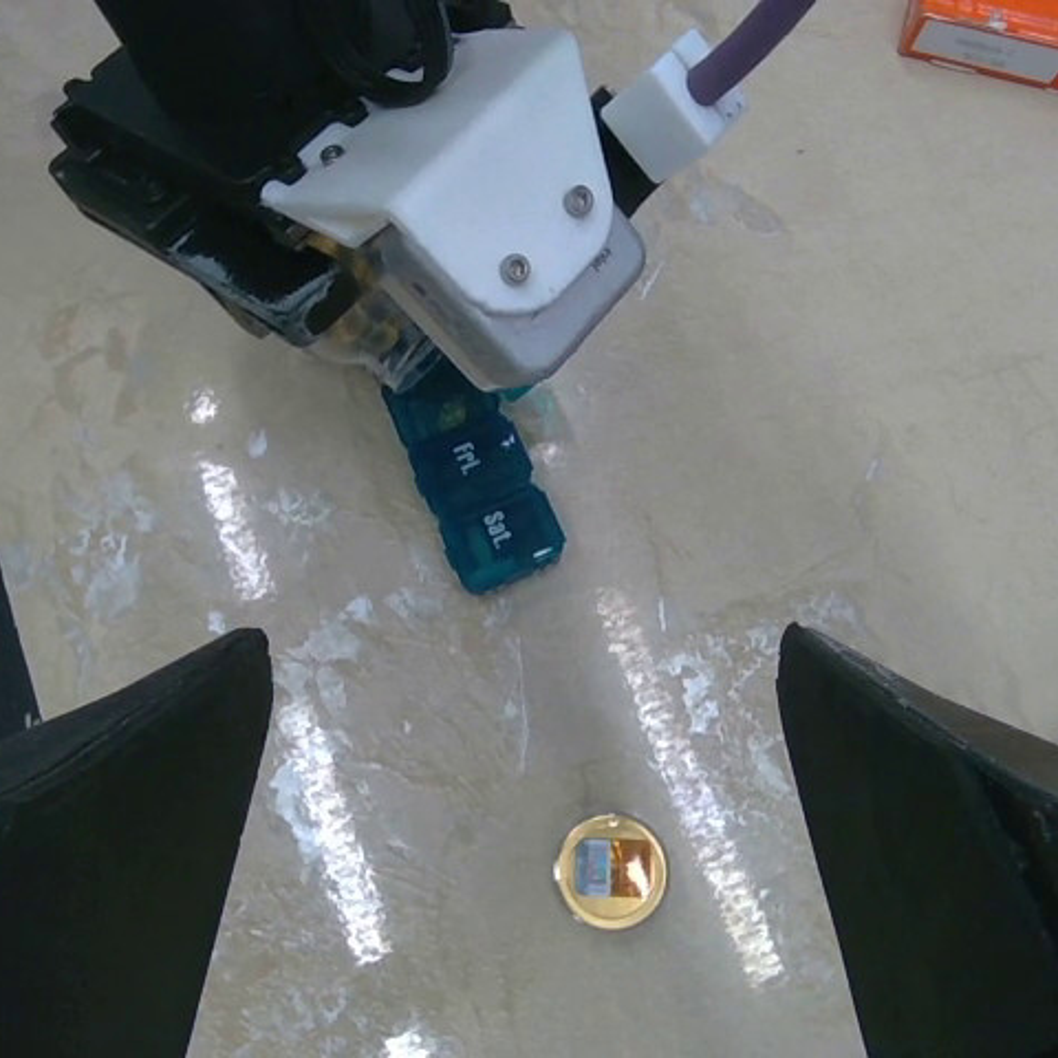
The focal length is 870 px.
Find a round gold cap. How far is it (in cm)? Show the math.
Pixel: (609, 871)
Edge pixels: (587, 821), (637, 921)
Span in pixels = sqrt((637 - 587)^2 + (921 - 821)^2) = 112 px
Actual span ≈ 3.6 cm
Distance = focal length * actual span / span in pixels = 870 * 3.6 / 112 = 28.0 cm
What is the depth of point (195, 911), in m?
0.114
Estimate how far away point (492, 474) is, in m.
0.308
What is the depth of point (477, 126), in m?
0.158
